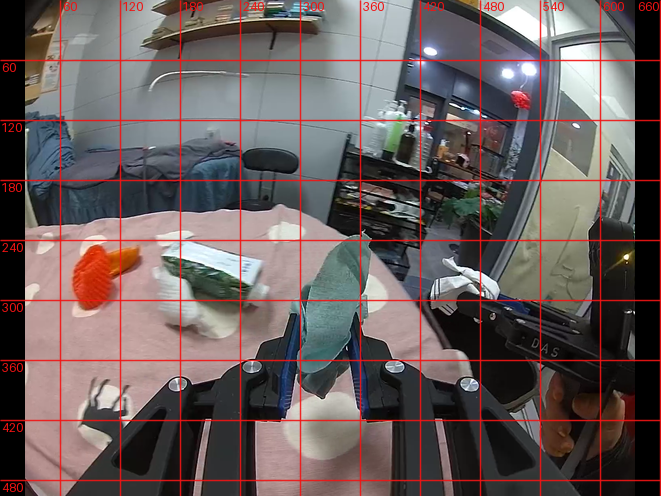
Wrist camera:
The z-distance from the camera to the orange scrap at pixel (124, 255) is 0.277 m.
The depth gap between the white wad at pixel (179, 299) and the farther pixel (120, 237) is 0.121 m.
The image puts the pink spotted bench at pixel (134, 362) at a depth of 0.169 m.
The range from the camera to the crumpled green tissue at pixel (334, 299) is 0.107 m.
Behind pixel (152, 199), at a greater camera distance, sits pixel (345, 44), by 0.255 m.
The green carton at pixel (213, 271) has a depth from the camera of 0.252 m.
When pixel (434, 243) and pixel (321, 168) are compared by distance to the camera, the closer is pixel (321, 168).
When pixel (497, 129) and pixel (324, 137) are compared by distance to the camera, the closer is pixel (324, 137).
